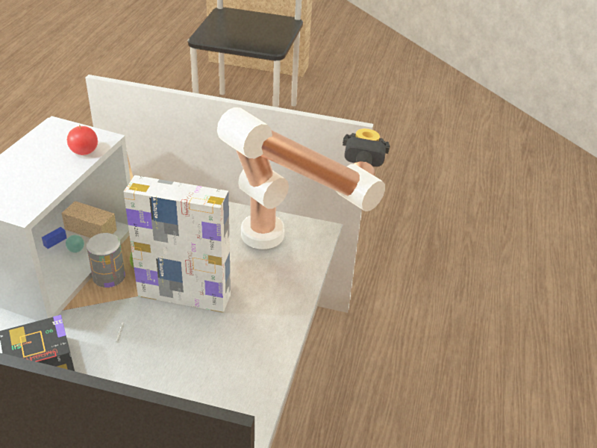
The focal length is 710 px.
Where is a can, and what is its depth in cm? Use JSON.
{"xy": [106, 260], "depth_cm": 158.0}
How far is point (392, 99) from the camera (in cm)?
370.5
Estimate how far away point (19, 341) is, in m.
1.414
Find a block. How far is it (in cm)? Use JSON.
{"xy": [54, 237], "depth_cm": 170.5}
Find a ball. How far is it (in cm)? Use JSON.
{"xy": [74, 243], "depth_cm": 167.3}
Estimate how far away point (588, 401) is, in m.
2.265
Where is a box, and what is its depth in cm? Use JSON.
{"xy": [88, 220], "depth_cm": 171.2}
